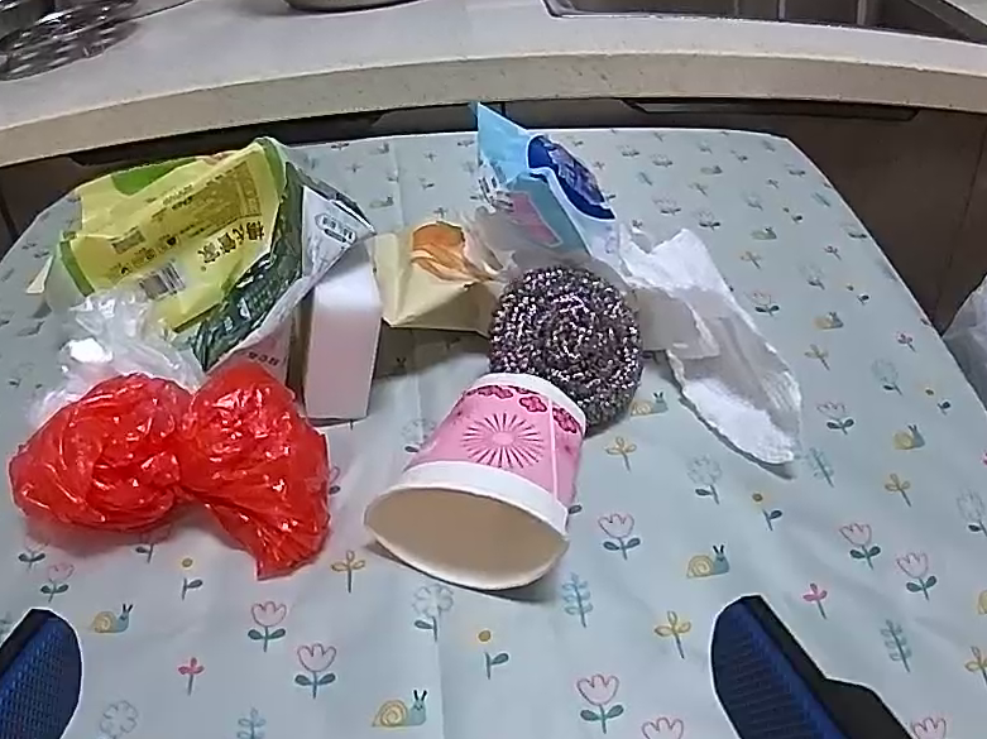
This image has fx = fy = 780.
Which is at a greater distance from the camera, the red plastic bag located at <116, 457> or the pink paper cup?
The red plastic bag.
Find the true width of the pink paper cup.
Around 9.5 cm.
